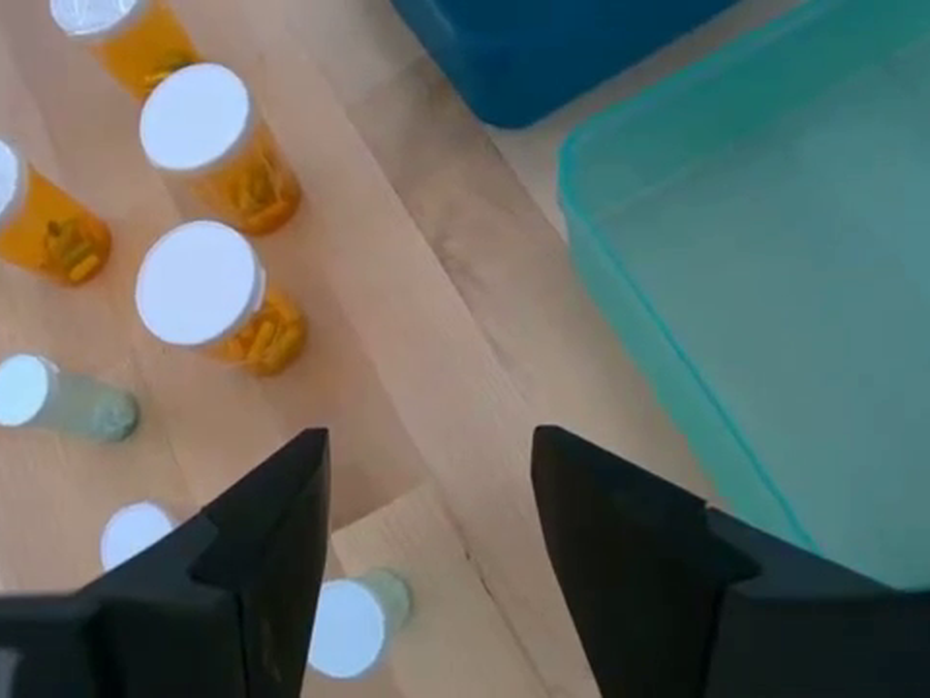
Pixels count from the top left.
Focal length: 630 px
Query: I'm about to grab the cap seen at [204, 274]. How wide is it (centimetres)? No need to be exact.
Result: ~4 cm
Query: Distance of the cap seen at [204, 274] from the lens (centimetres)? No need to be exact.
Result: ~20 cm
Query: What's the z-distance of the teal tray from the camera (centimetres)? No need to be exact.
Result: ~23 cm
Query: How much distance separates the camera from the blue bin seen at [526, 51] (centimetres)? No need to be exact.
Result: ~22 cm
